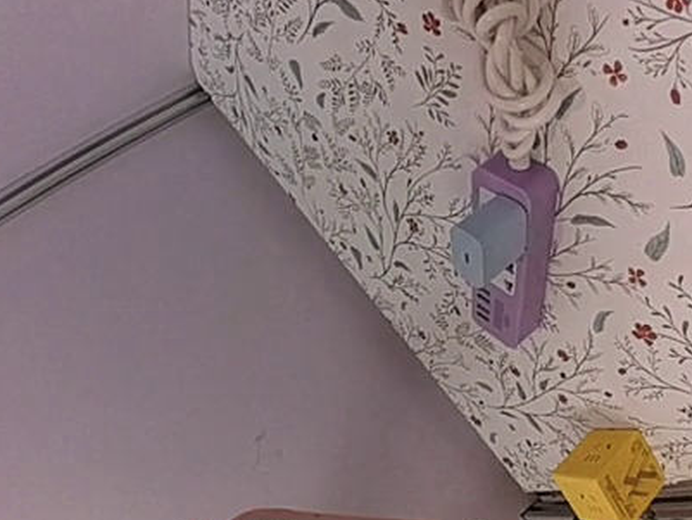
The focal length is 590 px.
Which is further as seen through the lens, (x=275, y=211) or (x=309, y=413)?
(x=275, y=211)

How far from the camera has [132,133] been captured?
77.5cm

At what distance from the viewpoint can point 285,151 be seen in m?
0.671

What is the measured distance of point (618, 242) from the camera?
0.339 metres

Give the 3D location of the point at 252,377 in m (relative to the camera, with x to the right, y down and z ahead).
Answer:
(-0.112, 0.142, 0.697)

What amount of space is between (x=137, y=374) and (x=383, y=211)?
35.8 cm

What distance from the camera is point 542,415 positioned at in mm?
526

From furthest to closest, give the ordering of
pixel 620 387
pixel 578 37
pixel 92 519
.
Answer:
pixel 92 519
pixel 620 387
pixel 578 37

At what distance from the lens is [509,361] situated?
1.718ft

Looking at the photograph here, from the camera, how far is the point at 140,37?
2.157ft

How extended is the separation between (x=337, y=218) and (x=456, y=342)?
0.633 ft

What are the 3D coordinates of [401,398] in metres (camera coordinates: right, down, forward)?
(0.069, 0.172, 0.720)

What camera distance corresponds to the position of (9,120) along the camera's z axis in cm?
61.0

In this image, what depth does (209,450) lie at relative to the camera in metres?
0.655

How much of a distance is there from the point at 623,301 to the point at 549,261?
63 millimetres

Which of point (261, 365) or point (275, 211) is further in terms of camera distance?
point (275, 211)

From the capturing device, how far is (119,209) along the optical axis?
29.33 inches

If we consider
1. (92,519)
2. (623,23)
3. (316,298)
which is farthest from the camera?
(316,298)

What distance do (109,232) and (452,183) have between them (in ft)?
1.585

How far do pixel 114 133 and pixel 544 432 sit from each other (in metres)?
0.659

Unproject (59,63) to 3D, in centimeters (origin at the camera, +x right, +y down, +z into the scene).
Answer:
(-32.7, -22.6, 59.5)

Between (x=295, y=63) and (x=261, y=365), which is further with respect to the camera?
(x=261, y=365)

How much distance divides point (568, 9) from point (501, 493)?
0.606m
